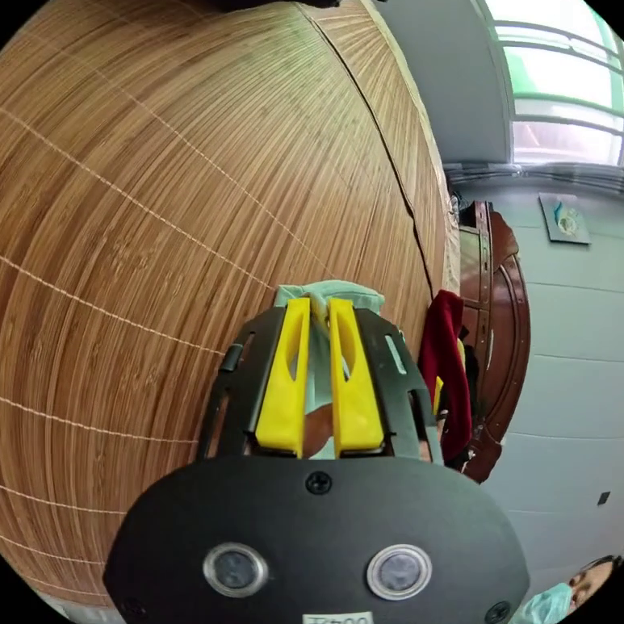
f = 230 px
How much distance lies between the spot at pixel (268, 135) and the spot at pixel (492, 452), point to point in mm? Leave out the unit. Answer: 2145
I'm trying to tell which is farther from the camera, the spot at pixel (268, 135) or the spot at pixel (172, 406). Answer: spot at pixel (268, 135)
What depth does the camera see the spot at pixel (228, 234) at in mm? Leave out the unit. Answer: 173
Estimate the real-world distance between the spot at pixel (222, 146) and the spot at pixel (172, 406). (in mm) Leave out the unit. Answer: 211
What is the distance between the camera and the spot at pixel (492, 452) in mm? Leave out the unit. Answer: 1200
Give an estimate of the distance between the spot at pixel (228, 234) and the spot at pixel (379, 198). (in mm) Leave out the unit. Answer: 349
